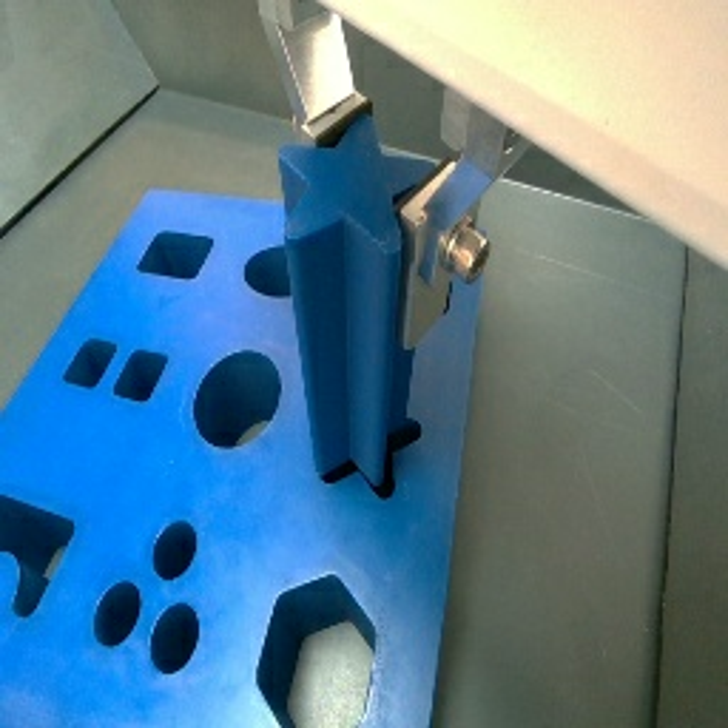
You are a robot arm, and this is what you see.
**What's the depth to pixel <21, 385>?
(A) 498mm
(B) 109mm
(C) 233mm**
(C) 233mm

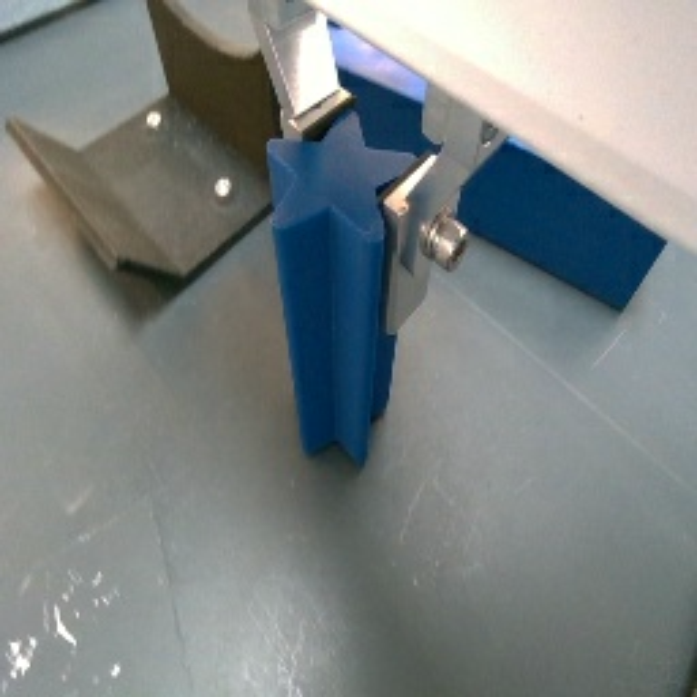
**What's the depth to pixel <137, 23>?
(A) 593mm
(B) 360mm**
(B) 360mm

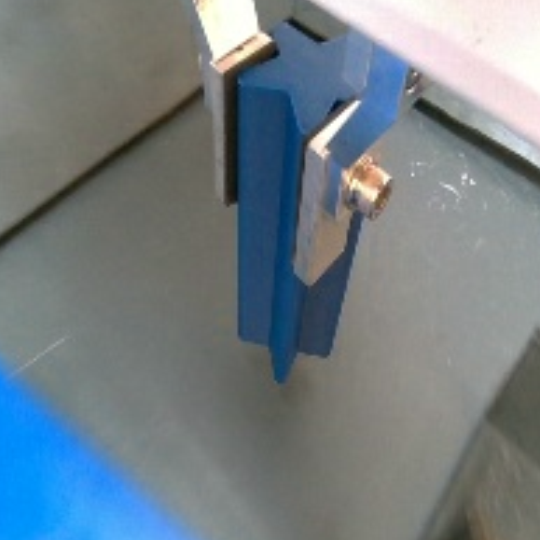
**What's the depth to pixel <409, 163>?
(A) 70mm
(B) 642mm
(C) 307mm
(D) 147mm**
(C) 307mm

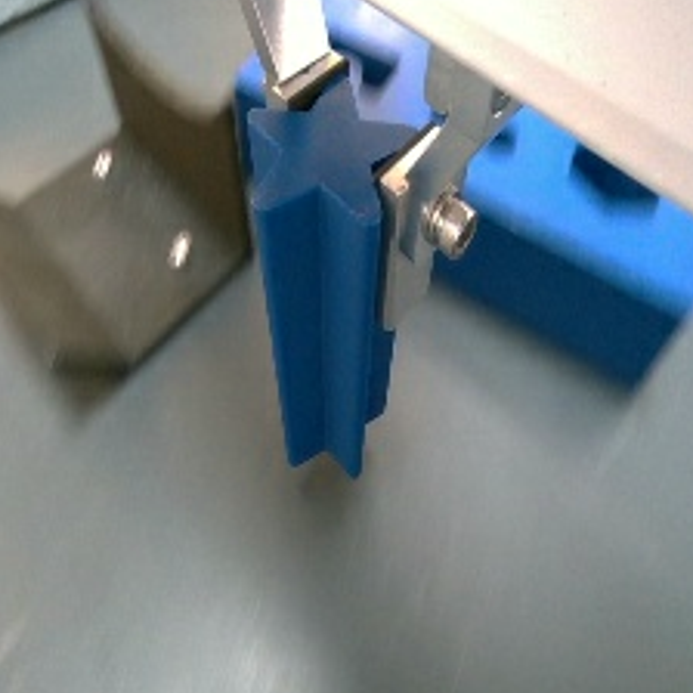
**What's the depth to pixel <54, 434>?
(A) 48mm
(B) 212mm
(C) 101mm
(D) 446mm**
(B) 212mm

